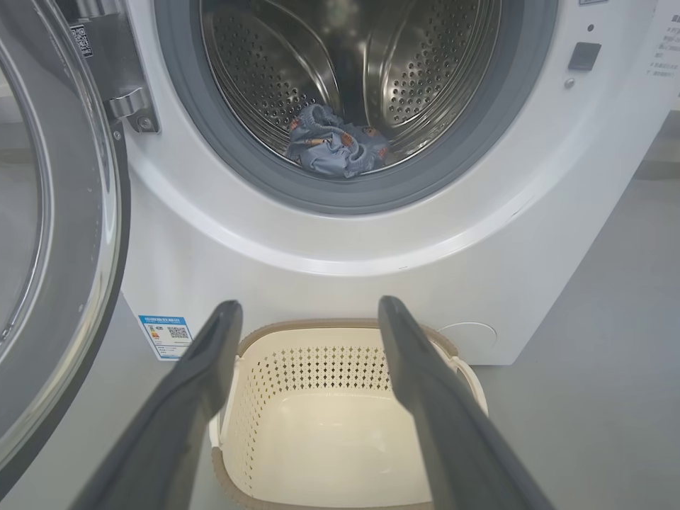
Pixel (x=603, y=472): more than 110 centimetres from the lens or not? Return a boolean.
false
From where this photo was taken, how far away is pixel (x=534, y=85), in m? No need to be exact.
0.30 metres
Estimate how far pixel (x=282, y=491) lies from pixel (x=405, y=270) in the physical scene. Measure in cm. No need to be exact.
29 centimetres
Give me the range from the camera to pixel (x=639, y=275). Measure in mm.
722 millimetres
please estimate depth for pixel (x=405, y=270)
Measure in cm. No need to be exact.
37 centimetres
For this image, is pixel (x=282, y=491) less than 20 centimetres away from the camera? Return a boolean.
false
